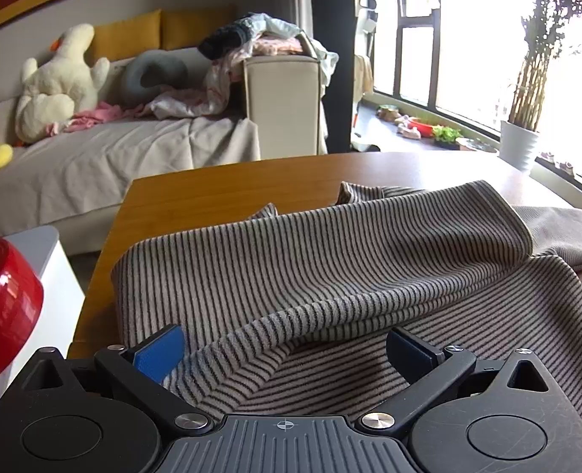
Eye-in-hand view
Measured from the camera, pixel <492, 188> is 203 millimeters away.
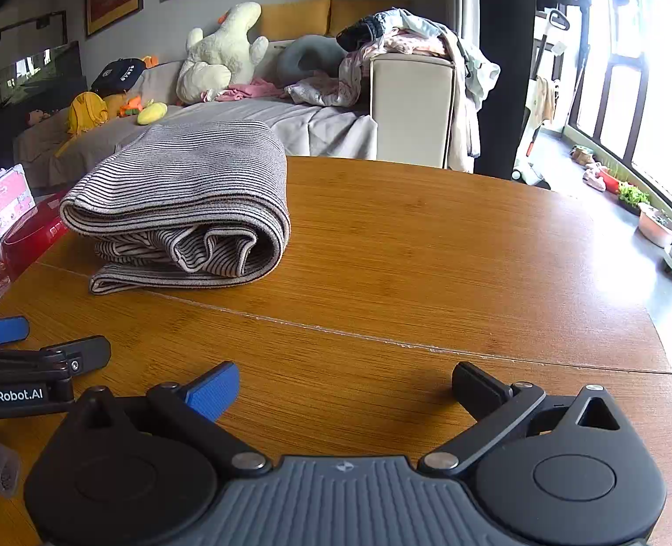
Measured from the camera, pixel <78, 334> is 170 millimeters away.
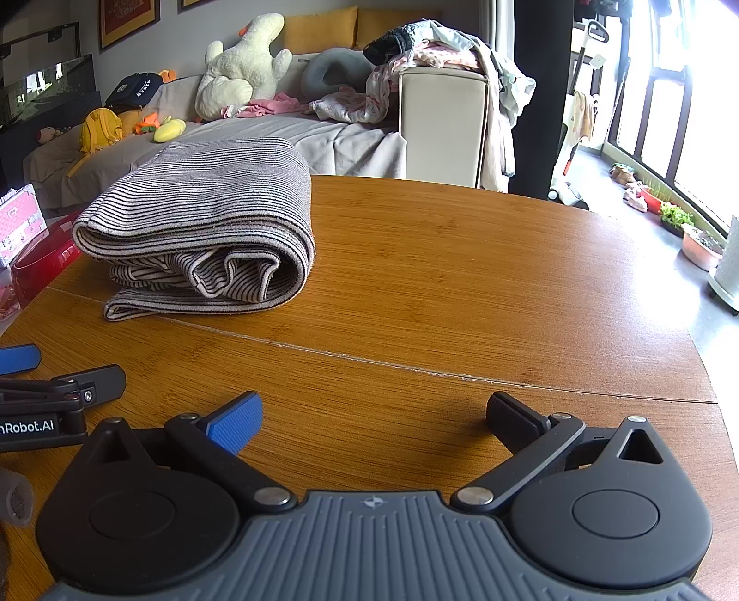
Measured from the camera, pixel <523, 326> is 193 millimeters away.
